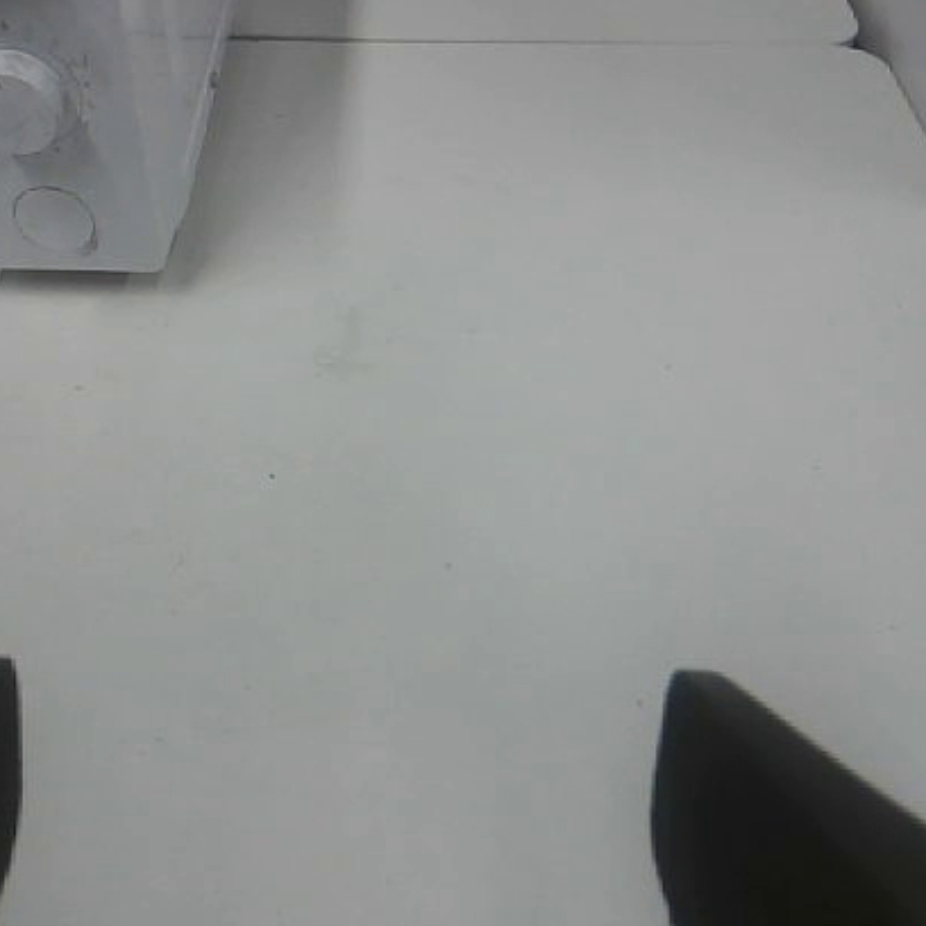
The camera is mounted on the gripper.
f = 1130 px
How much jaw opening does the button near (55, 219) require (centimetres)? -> 3.6 cm
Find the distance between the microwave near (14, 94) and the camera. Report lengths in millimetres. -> 445 mm
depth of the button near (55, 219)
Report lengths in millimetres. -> 509 mm
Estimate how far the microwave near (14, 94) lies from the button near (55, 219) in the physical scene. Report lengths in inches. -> 2.9 in
